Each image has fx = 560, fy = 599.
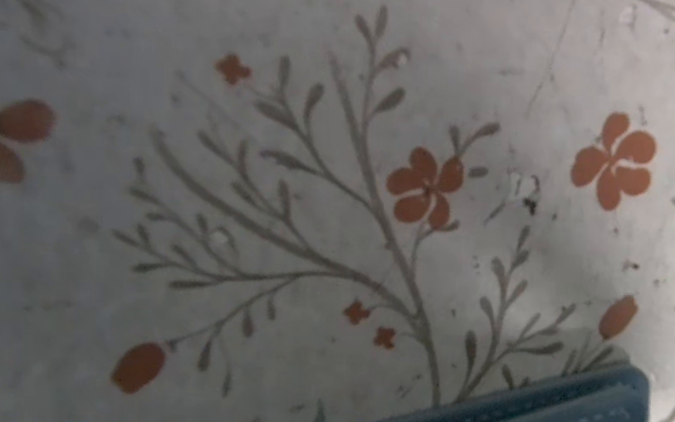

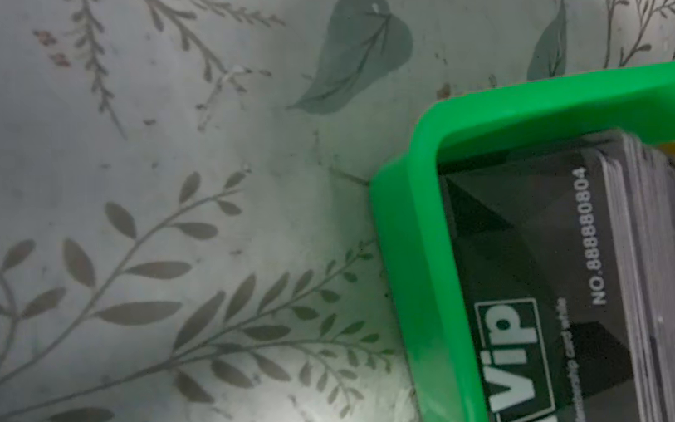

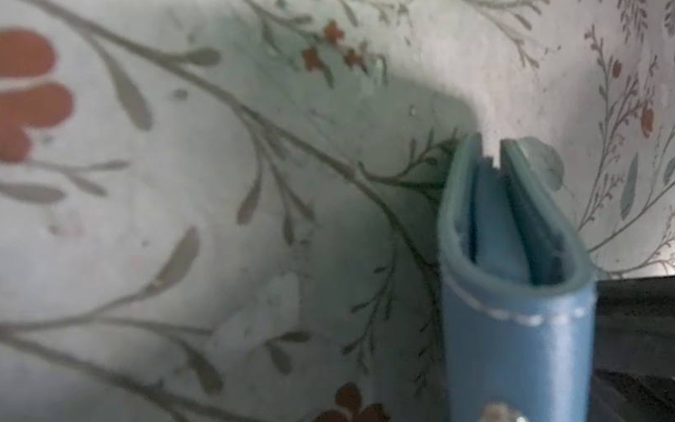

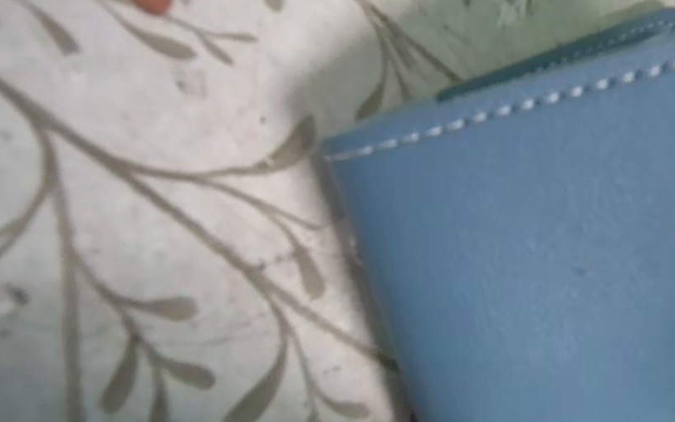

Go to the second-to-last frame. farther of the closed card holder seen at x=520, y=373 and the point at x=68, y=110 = point at x=68, y=110
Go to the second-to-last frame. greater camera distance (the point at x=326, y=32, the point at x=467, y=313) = point at x=326, y=32
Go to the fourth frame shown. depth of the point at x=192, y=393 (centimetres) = 8.3
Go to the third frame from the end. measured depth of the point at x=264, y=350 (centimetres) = 12.9
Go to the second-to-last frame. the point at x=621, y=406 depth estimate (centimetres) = 11.8
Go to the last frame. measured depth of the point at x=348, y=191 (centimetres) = 7.7
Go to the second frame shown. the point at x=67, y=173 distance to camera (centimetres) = 11.7
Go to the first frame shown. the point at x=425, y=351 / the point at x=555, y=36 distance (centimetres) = 5.6
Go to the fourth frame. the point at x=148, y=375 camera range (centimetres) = 8.1
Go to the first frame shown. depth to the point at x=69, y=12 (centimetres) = 8.6
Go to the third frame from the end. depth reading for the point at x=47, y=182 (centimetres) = 11.6
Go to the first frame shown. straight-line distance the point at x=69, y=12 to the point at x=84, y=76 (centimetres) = 0.7
